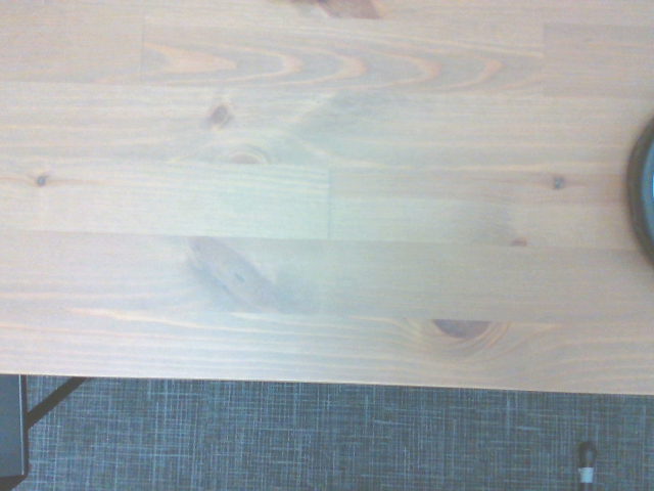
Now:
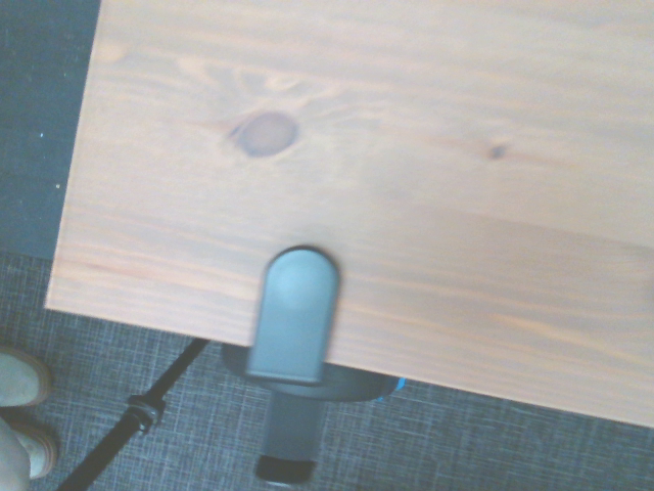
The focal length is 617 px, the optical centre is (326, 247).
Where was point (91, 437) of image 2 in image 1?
out of view
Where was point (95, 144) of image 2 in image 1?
out of view
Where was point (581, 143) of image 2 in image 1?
[103, 165]
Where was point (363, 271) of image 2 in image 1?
out of view
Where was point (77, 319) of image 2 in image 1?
out of view
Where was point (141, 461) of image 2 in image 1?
out of view
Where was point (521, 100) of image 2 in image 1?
[52, 139]
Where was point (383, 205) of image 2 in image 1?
out of view
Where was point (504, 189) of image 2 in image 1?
[52, 208]
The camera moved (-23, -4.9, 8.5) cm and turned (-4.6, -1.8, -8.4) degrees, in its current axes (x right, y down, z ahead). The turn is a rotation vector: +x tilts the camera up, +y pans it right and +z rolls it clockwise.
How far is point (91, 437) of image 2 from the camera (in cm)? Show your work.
In image 1: out of view, so can't triangulate
Depth by eye ≈ 115.0 cm
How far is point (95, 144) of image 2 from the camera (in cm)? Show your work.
In image 1: out of view, so can't triangulate
Depth by eye ≈ 30.6 cm
